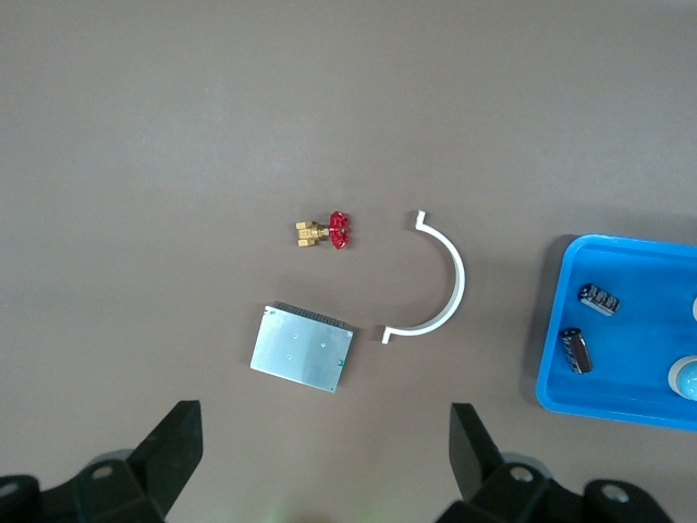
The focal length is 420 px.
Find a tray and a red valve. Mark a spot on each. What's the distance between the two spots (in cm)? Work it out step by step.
Tray: at (635, 343), depth ~ 61.9 cm
Red valve: at (340, 229), depth ~ 57.3 cm
Gap across the image ~ 46.6 cm
Depth gap = 61.9 - 57.3 = 4.6 cm
Distance = sqrt(gap across the image**2 + depth gap**2) = sqrt(46.6**2 + 4.6**2) = 46.8 cm
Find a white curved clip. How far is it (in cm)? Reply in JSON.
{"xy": [419, 329], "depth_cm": 60.9}
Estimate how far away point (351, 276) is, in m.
0.626
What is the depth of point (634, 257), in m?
0.599
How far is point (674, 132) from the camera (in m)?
0.572
